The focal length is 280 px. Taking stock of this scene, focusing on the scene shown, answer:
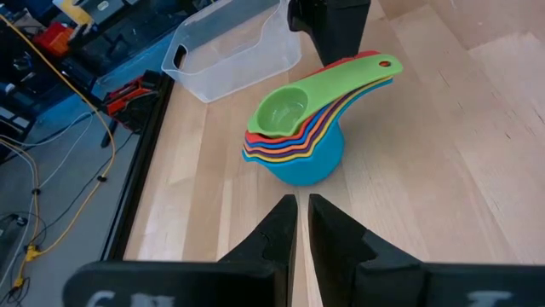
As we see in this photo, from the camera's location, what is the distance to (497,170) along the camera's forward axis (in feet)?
0.659

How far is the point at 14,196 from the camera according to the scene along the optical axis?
315.4 cm

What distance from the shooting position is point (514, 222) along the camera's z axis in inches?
7.23

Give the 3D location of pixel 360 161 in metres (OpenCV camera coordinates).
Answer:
(0.080, 0.004, 0.258)

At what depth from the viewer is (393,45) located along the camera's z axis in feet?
1.042

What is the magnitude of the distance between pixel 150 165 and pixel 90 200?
2.318 meters

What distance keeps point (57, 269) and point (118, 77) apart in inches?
88.48

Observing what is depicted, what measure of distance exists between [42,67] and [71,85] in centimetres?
18.7

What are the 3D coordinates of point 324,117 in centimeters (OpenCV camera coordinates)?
(4.1, -3.3, 22.8)

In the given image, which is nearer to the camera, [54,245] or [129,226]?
[129,226]

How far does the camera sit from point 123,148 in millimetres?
2489

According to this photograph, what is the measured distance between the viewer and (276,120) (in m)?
0.261

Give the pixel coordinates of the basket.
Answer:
(230,51)

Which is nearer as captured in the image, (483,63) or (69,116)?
(483,63)

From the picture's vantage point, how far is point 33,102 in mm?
3956

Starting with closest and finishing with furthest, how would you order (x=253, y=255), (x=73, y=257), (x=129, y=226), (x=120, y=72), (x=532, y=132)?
1. (x=253, y=255)
2. (x=532, y=132)
3. (x=129, y=226)
4. (x=73, y=257)
5. (x=120, y=72)

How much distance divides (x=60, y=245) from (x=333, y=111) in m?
2.674

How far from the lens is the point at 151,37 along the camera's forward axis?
322.6 centimetres
